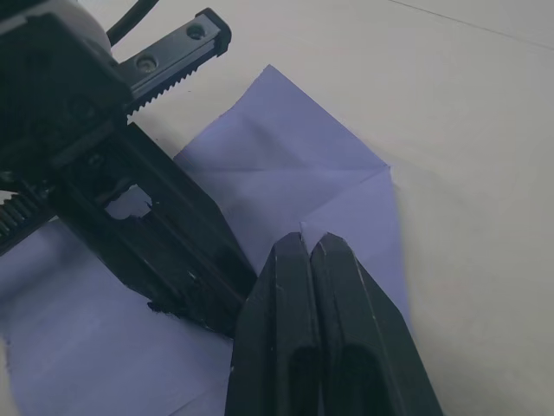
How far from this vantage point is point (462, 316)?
10.1 centimetres

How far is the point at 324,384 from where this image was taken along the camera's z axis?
0.06 metres

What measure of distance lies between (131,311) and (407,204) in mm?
99

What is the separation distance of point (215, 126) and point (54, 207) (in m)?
0.06

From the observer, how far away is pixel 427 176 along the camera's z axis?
0.421ft

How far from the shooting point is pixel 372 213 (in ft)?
0.38

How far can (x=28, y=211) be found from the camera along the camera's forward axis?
3.92 inches

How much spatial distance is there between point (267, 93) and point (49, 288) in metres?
0.11

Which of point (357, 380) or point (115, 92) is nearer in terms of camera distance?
point (357, 380)

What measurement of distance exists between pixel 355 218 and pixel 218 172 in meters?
0.05

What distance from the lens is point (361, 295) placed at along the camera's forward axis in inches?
2.63

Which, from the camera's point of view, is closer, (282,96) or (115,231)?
(115,231)

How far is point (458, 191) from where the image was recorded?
125 mm

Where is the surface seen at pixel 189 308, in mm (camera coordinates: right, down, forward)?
(-23, 27, 90)

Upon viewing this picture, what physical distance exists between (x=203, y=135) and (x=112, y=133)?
41mm

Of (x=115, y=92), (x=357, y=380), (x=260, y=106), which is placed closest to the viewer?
(x=357, y=380)

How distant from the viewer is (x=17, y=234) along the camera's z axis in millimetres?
101

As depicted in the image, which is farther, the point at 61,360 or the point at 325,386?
the point at 61,360

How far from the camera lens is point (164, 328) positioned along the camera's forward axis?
0.10 m

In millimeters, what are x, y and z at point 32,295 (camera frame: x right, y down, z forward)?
(-79, 29, 109)

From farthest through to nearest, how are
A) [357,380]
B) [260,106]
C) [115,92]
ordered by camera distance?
[260,106] > [115,92] > [357,380]

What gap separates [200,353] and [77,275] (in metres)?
0.05

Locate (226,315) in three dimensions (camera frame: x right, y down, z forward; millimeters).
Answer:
(-13, 29, 90)
